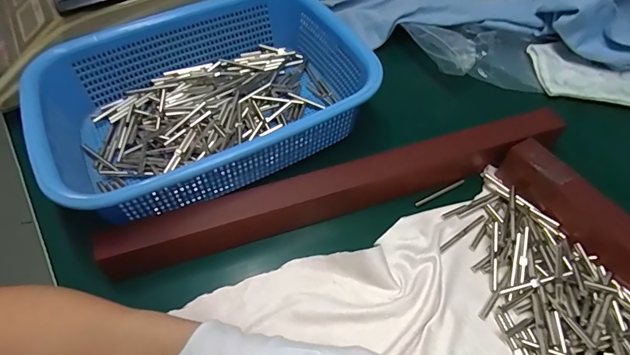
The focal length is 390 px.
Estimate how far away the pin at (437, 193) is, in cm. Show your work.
Opposite edges: (414, 206), (464, 180)
Actual size ≈ 5.0 cm
Size in the image = √((464 − 414)² + (206 − 180)²) = 56 px
Distance = focal length × actual size / size in the image = 390 × 5.0 / 56 = 34.8 cm
